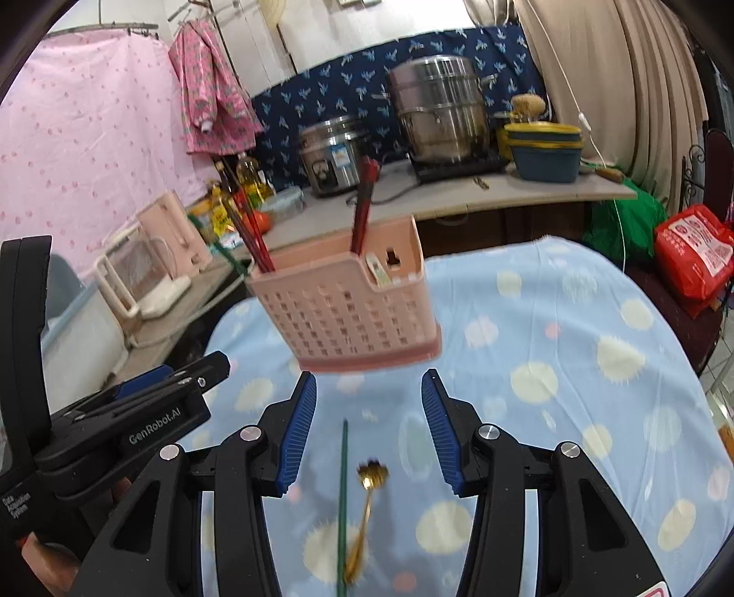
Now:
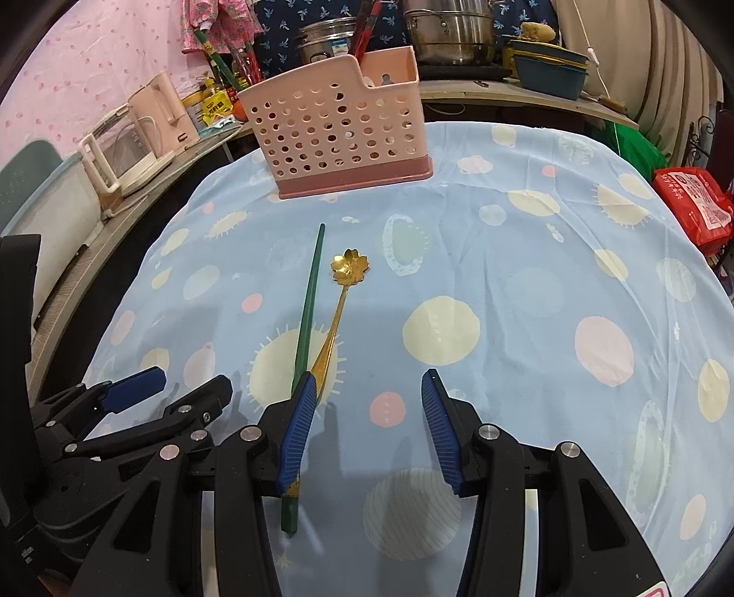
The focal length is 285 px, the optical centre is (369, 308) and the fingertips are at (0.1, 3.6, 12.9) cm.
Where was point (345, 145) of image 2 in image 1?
[357, 338]
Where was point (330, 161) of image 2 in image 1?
[345, 349]
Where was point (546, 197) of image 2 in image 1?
[546, 371]
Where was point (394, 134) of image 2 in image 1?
[403, 326]
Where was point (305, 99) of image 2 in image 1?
[315, 297]
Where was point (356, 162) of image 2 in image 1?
[369, 350]
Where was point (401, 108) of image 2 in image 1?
[407, 302]
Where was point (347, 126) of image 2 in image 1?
[358, 322]
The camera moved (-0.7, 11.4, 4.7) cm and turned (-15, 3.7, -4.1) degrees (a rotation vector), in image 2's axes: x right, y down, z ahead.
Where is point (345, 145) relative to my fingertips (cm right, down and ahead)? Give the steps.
Match in image 1: (357, 338)
Lens distortion: too large to triangulate
Depth by eye: about 25.4 cm
Right of the camera: about -2.4 cm
Down from the camera: about -16.5 cm
Offset = (right, down, depth) - fingertips = (-2.4, -16.5, 25.4) - (0.1, 3.6, 12.9) = (-2.5, -20.1, 12.5) cm
Between the fingers? no
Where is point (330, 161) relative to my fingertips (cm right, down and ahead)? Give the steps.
Match in image 1: (345, 349)
Lens distortion: too large to triangulate
Depth by eye: about 27.0 cm
Right of the camera: about -4.1 cm
Down from the camera: about -15.5 cm
Offset = (right, down, depth) - fingertips = (-4.1, -15.5, 27.0) - (0.1, 3.6, 12.9) = (-4.2, -19.1, 14.1) cm
Between the fingers? no
